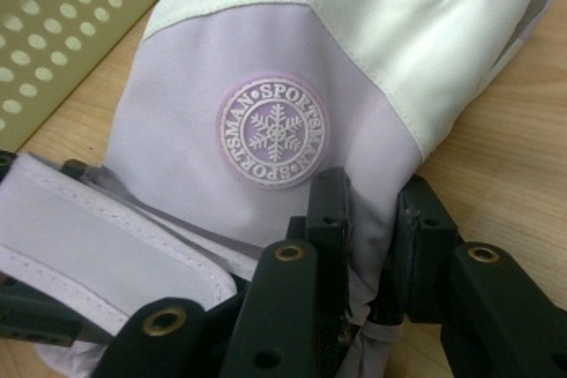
1. will need to grip the round badge, how wide is it
[1] 0.6 in
[2] 2.1 in
[3] 1.1 in
[3]
2. Can you estimate how far the round badge at (273, 133) is from the basket at (44, 44)?
[1] 9.7 in
[2] 19.8 in
[3] 40.4 in
[1]
